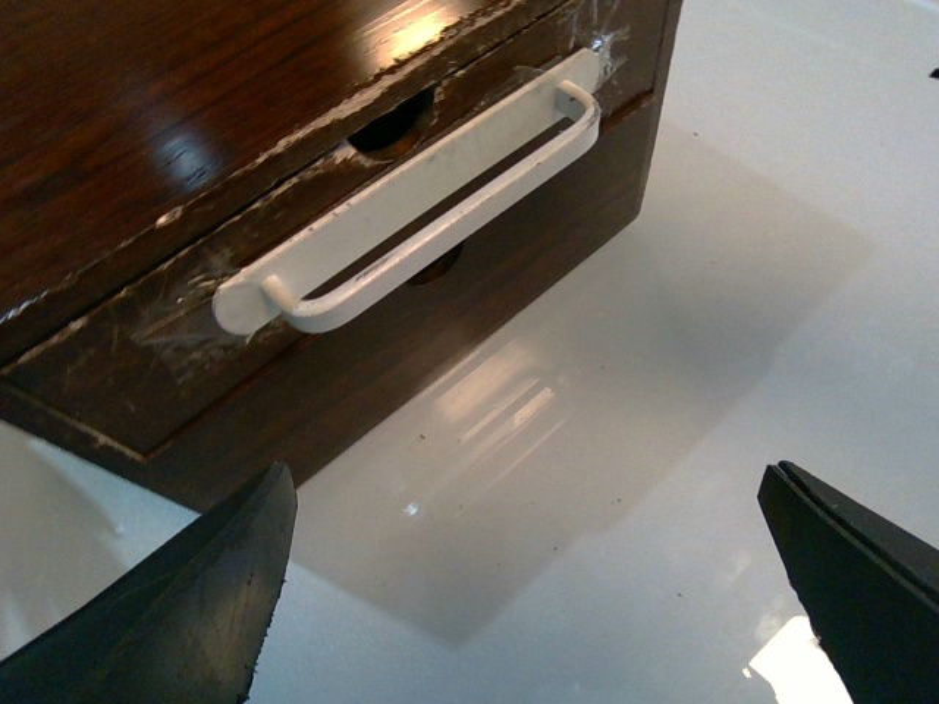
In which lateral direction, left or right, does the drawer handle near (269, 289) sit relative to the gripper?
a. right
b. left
b. left
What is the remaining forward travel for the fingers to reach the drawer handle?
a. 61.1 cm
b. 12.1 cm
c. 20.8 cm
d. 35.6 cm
b. 12.1 cm
